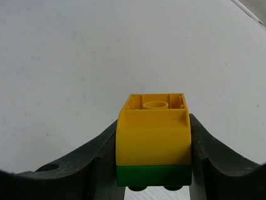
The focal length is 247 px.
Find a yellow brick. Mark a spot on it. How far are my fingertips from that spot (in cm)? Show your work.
Where the fingertips would meet: at (158, 120), depth ≈ 14.9 cm
Yellow brick: at (153, 133), depth ≈ 10.2 cm
Forward = object depth - fingertip depth = 10.2 - 14.9 = -4.7 cm
Right of the fingertips ≈ 0.0 cm
Down from the fingertips ≈ 0.0 cm
Total distance = sqrt(forward^2 + right^2 + down^2) = sqrt((-4.7)^2 + 0.0^2 + 0.0^2) = 4.7 cm
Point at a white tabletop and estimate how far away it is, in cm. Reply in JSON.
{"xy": [60, 61], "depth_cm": 35.8}
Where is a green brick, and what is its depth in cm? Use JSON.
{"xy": [153, 175], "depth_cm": 10.4}
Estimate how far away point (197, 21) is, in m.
0.473
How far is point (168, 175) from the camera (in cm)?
10.4
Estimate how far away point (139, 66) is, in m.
0.395
